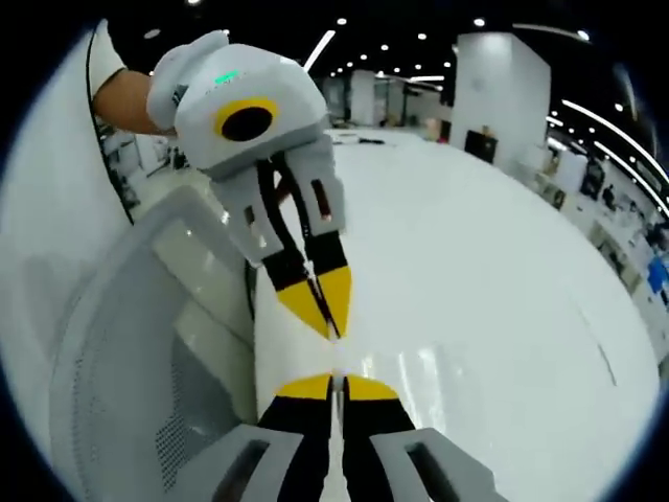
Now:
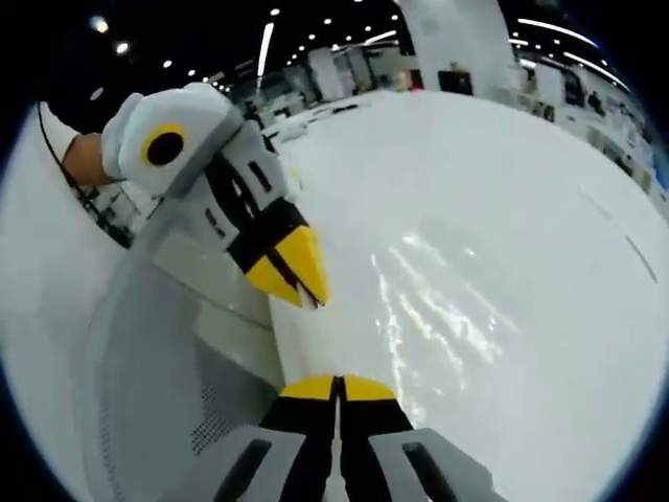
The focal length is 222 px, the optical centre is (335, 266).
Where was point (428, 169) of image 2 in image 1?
[437, 239]
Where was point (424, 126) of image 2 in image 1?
[444, 188]
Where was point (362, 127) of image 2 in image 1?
[384, 168]
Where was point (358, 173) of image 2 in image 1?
[370, 220]
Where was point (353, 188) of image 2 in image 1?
[363, 237]
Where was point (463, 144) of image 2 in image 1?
[475, 220]
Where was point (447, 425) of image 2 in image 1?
hidden
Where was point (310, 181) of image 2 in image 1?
hidden
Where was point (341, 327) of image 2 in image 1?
hidden
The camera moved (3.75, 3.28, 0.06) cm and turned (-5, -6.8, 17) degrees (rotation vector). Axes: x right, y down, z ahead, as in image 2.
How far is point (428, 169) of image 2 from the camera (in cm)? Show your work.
Match in image 1: (437, 239)
Lens distortion: too large to triangulate
Depth by eye: about 34.5 cm
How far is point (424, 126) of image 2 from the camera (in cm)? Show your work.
Match in image 1: (444, 188)
Lens distortion: too large to triangulate
Depth by eye: about 51.0 cm
